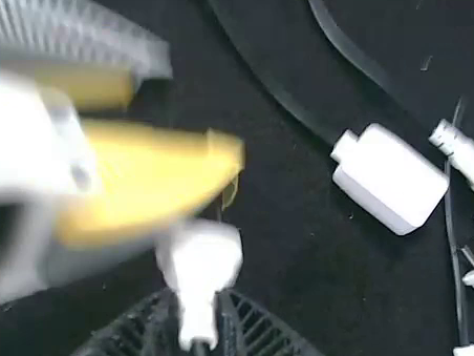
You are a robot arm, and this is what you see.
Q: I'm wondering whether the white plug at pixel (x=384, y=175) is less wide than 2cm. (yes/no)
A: No
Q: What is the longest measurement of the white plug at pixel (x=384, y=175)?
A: 6cm
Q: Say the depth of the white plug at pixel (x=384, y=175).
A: 23cm
